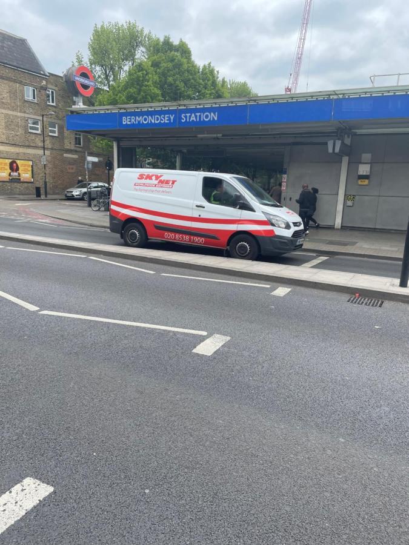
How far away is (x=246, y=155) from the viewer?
2547 cm

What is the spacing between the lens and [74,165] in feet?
142

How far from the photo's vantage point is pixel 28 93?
124 ft

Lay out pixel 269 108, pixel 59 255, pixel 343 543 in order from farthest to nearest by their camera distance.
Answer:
1. pixel 269 108
2. pixel 59 255
3. pixel 343 543

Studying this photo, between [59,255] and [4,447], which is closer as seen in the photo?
[4,447]

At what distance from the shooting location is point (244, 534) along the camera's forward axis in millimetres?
2170

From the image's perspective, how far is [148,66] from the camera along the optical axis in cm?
3428

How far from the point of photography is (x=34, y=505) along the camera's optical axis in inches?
91.0

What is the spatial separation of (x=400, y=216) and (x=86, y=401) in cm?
1666

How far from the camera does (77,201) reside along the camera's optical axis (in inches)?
1394

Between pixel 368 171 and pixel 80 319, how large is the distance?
50.1 ft

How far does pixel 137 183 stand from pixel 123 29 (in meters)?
39.8

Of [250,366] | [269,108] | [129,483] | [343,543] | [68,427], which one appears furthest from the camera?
[269,108]

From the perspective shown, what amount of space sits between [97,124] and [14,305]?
14619 millimetres

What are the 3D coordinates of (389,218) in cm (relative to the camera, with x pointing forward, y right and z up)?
(1706, 783, 229)

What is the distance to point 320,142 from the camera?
57.7 feet

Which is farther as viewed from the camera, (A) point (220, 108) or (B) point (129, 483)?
(A) point (220, 108)

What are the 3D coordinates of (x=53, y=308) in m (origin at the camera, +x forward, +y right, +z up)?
(5.86, -2.19, -0.52)

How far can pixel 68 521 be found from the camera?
2223 mm

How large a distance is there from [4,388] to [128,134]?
18236 mm

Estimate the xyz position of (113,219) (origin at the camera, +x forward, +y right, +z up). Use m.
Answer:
(11.66, -2.64, 1.53)

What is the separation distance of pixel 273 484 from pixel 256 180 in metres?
33.7

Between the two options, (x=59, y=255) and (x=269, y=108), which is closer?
(x=59, y=255)
